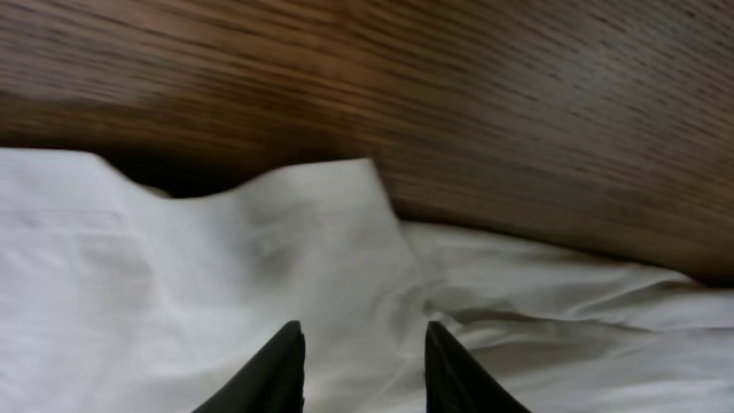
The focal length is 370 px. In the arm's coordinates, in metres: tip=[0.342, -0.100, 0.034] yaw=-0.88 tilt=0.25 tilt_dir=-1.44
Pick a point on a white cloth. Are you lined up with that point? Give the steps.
White cloth: pixel (154, 285)
Spot straight below the gripper: (341, 242)
Gap right in the image ≈ -0.063 m
Gap up in the image ≈ -0.010 m
Image right, in the arm's axes = (cos(yaw), sin(yaw)) = (cos(-0.88), sin(-0.88)) = (0.637, -0.771)
Image up, in the arm's axes = (-sin(yaw), cos(yaw)) = (0.771, 0.637)
Move = gap right * image right + gap up * image up = -0.063 * (0.637, -0.771) + (-0.010) * (0.771, 0.637) = (-0.048, 0.042) m
Goal = tip + move = (0.342, -0.100) + (-0.048, 0.042) = (0.294, -0.058) m
Length of the move = sqrt((-0.048)^2 + 0.042^2) = 0.064 m
Lined up (within 0.02 m)? 0.064 >= 0.02, so no
